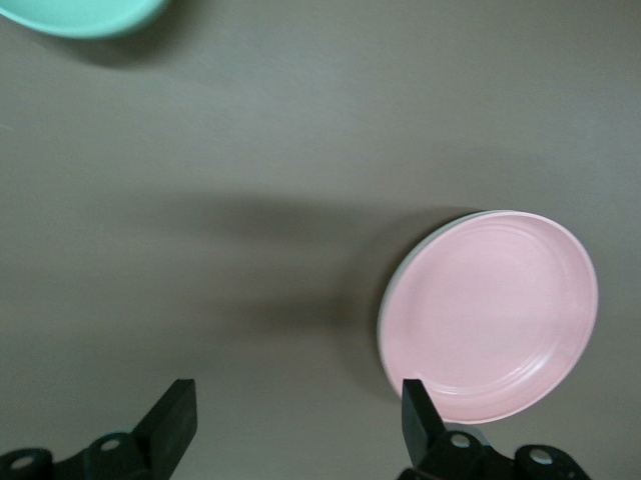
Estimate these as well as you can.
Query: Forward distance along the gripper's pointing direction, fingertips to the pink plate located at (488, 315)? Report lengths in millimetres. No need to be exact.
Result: 190
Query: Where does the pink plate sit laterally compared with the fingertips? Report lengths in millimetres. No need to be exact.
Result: 161 right
